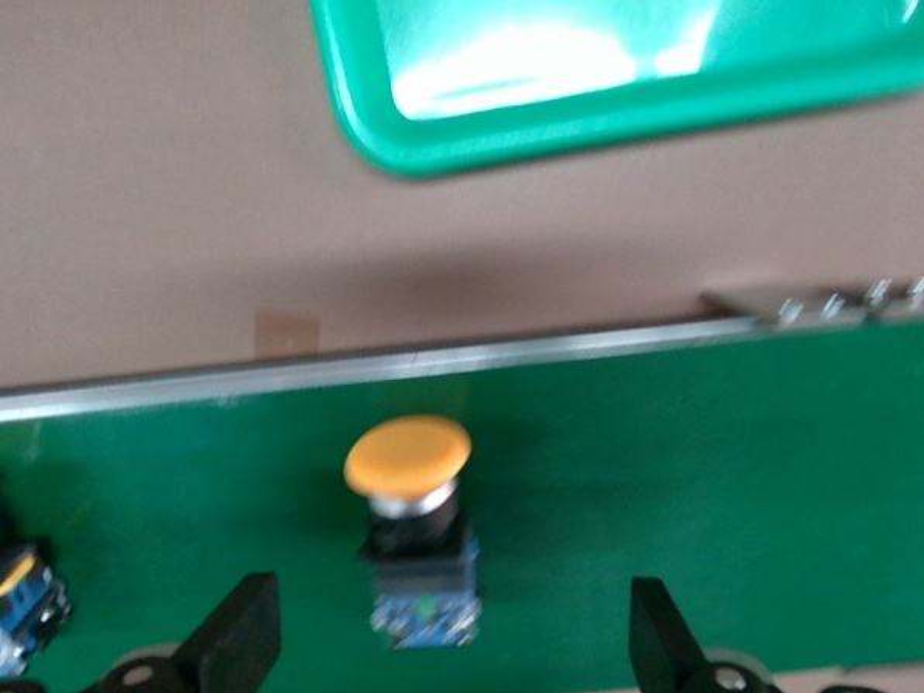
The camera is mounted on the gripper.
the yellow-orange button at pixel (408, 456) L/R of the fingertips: Left.
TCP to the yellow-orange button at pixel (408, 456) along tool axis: 1.4 in.
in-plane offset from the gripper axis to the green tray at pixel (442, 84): Left by 0.5 in, up by 6.6 in.
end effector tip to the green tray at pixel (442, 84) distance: 7.6 in.
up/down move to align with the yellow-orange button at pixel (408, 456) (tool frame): Up by 1.2 in.
